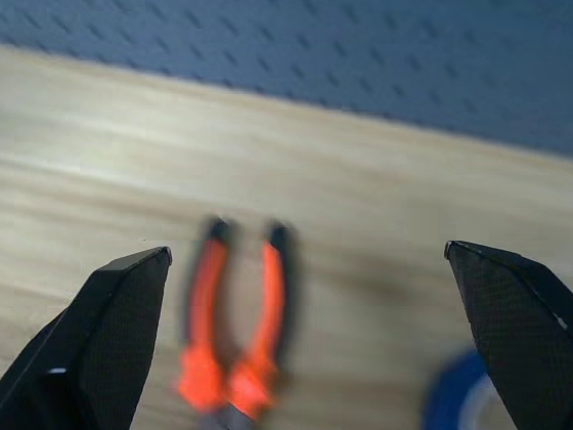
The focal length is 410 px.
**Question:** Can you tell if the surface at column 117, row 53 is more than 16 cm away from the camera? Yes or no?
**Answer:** Yes

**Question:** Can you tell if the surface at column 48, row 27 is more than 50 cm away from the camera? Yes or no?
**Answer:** No

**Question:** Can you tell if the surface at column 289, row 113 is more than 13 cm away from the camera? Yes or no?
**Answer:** Yes

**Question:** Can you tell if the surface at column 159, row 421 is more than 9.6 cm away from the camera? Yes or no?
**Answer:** Yes

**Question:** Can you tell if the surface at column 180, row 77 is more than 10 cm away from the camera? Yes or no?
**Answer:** Yes

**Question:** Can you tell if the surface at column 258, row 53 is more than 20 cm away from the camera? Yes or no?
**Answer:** Yes

